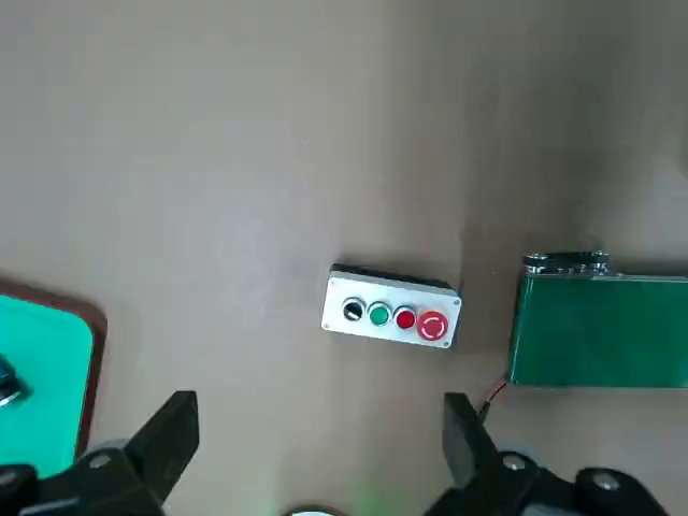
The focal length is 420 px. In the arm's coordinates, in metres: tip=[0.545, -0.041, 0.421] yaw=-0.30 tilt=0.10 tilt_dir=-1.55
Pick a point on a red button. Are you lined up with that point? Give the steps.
Red button: at (433, 325)
Going straight down, the gripper lands at: (334, 231)
Gap right in the picture ≈ 0.121 m
Gap up in the picture ≈ -0.104 m
Picture right, in the arm's axes = (cos(yaw), sin(yaw)) = (cos(-0.30), sin(-0.30)) = (0.955, -0.296)
Picture up, in the arm's axes = (-sin(yaw), cos(yaw)) = (0.296, 0.955)
Move = gap right * picture right + gap up * picture up = 0.121 * (0.955, -0.296) + (-0.104) * (0.296, 0.955) = (0.085, -0.135) m
New position = tip + move = (0.545, -0.041) + (0.085, -0.135) = (0.630, -0.176) m
Length of the move = sqrt(0.085^2 + (-0.135)^2) = 0.160 m
Lined up (within 0.02 m)? 0.160 >= 0.02, so no
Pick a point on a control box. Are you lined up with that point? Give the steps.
Control box: at (369, 303)
Going straight down, the gripper lands at: (334, 231)
Gap right in the picture ≈ 0.043 m
Gap up in the picture ≈ -0.081 m
Picture right, in the arm's axes = (cos(yaw), sin(yaw)) = (cos(-0.30), sin(-0.30)) = (0.955, -0.296)
Picture up, in the arm's axes = (-sin(yaw), cos(yaw)) = (0.296, 0.955)
Move = gap right * picture right + gap up * picture up = 0.043 * (0.955, -0.296) + (-0.081) * (0.296, 0.955) = (0.017, -0.090) m
New position = tip + move = (0.545, -0.041) + (0.017, -0.090) = (0.562, -0.131) m
Length of the move = sqrt(0.017^2 + (-0.090)^2) = 0.092 m
Lined up (within 0.02 m)? 0.092 >= 0.02, so no
